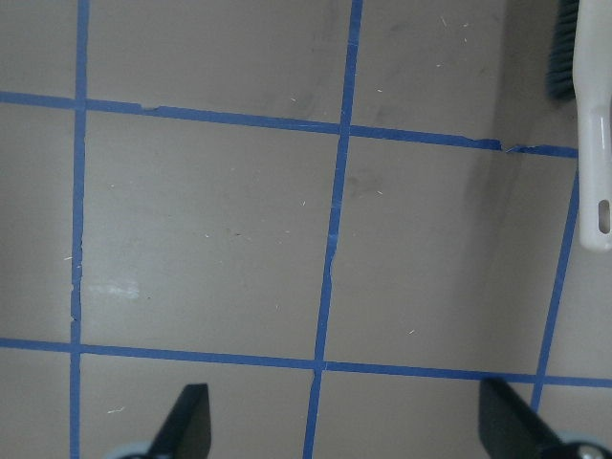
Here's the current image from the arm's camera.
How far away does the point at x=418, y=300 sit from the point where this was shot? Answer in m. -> 0.452 metres
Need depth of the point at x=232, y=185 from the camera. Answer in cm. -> 42.4 centimetres
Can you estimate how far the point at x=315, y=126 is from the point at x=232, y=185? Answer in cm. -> 9.6 centimetres
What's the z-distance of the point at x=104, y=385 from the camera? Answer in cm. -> 45.4 centimetres
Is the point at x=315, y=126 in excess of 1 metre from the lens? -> No
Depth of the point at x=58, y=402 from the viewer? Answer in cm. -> 45.5 centimetres
